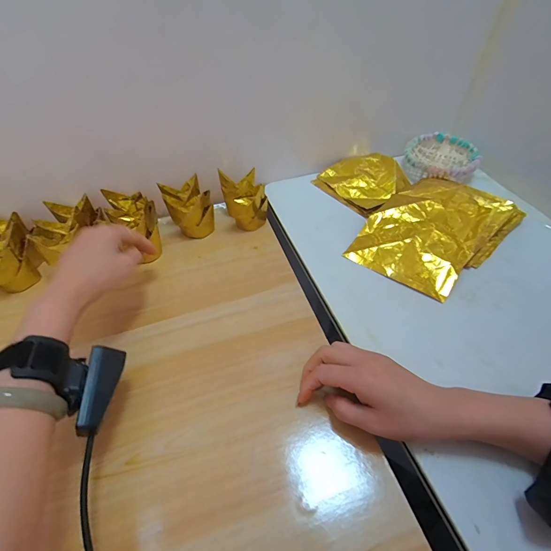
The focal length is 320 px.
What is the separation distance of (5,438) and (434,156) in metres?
0.697

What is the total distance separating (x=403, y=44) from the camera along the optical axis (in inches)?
18.13

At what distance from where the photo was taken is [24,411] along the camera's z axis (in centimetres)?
22.2

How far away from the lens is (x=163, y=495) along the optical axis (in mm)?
268

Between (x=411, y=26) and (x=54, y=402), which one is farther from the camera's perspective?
(x=411, y=26)

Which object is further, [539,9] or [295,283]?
[295,283]

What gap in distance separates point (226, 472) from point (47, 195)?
454 millimetres

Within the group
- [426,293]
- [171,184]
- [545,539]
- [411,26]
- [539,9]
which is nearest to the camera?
[545,539]

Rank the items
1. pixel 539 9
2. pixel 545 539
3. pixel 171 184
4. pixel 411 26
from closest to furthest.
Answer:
pixel 545 539, pixel 539 9, pixel 411 26, pixel 171 184

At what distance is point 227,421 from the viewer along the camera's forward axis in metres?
0.310

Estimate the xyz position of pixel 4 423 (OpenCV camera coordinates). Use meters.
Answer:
(-0.174, 0.095, 0.209)

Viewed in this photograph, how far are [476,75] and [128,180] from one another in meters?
0.510

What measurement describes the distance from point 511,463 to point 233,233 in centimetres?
40.8

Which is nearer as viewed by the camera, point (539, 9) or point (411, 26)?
point (539, 9)

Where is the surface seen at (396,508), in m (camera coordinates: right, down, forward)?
(0.098, 0.187, 0.261)

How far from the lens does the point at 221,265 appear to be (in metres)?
0.444

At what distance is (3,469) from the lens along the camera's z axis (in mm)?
193

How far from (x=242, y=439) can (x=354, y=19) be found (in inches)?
23.56

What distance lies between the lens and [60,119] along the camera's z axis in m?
0.471

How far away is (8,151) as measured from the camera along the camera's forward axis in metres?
0.444

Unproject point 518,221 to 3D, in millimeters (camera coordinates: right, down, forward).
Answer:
(355, -78, 473)

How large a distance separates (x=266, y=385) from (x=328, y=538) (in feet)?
0.433

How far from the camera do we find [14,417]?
0.705 ft
